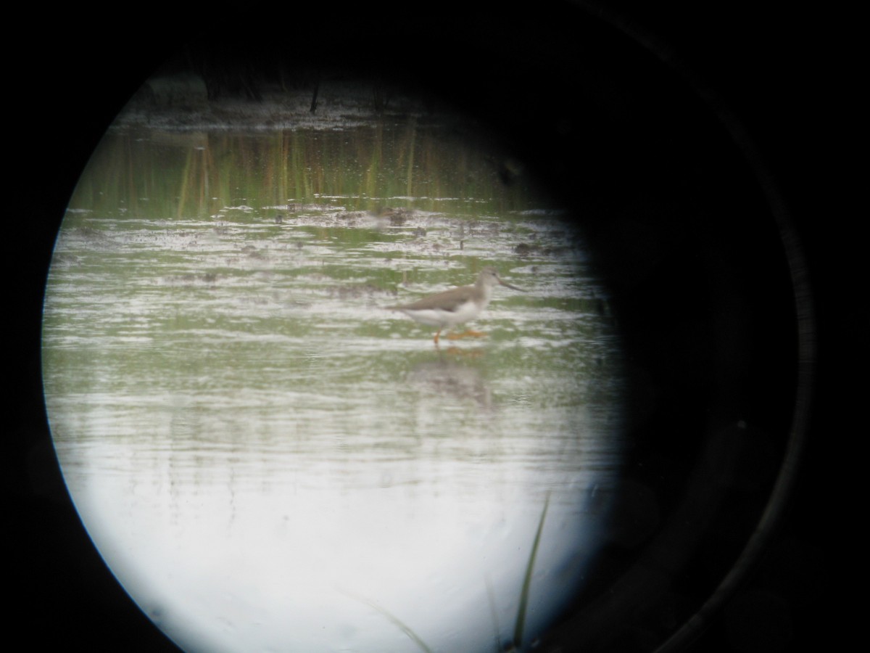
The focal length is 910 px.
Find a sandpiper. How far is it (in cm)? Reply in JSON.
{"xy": [455, 304], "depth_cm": 160.2}
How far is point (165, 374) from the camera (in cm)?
158.4
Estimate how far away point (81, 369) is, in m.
1.55
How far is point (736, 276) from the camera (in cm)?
142.5
